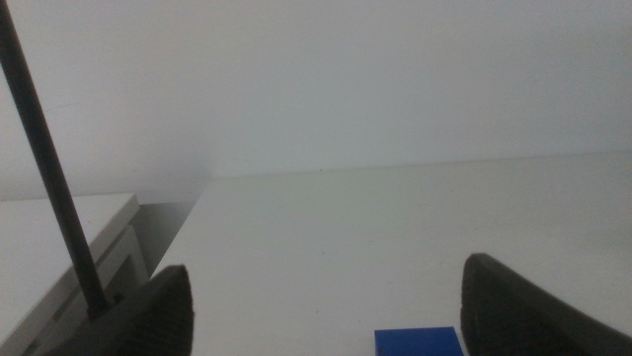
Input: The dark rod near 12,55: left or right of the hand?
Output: left
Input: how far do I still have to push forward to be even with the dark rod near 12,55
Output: approx. 0.272 m
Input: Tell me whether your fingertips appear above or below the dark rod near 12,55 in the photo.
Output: below
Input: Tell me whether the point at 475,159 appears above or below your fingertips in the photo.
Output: above
